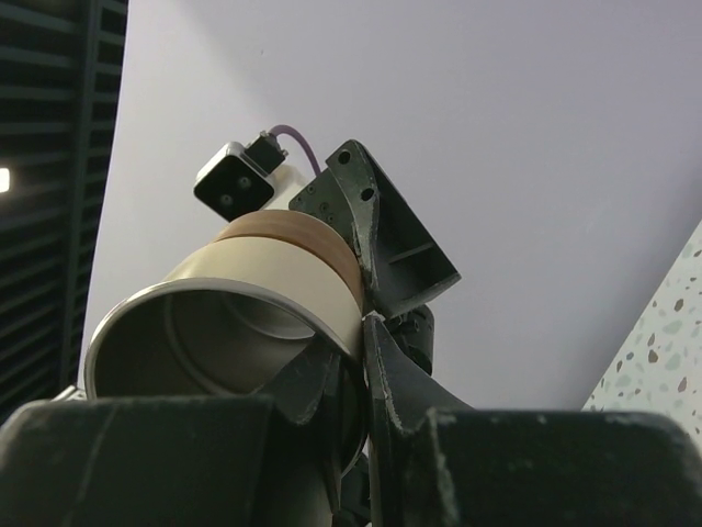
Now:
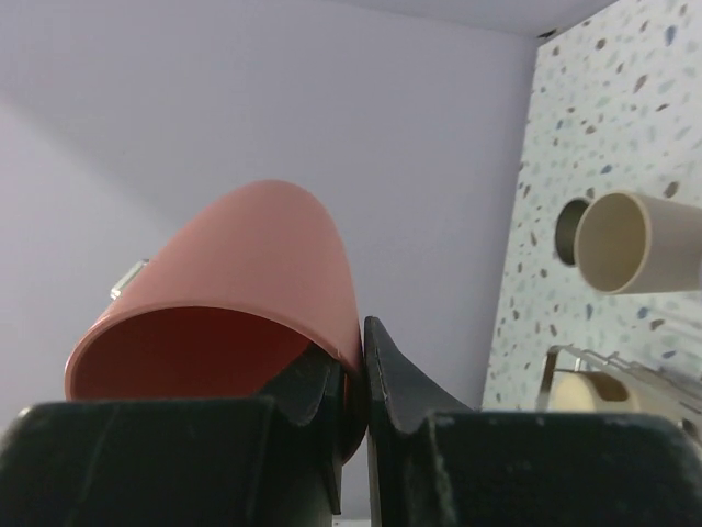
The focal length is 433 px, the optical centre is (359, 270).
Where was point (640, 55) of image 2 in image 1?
out of view
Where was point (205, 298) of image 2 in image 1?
moved
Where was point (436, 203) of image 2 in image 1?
[595, 198]
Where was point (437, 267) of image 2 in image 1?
[569, 271]
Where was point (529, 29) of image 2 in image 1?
out of view
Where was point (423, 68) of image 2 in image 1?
[645, 23]
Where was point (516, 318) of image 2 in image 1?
[651, 361]
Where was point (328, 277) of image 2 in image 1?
moved
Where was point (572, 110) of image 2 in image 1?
out of view
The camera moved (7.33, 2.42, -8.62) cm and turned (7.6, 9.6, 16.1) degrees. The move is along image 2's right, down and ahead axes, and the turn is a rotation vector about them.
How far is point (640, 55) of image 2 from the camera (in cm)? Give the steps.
Same point in image 1: out of view, so can't triangulate
Estimated depth: about 50.3 cm
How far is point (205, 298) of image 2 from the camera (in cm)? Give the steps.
Same point in image 1: it moved, so can't triangulate
Estimated depth: about 9.4 cm
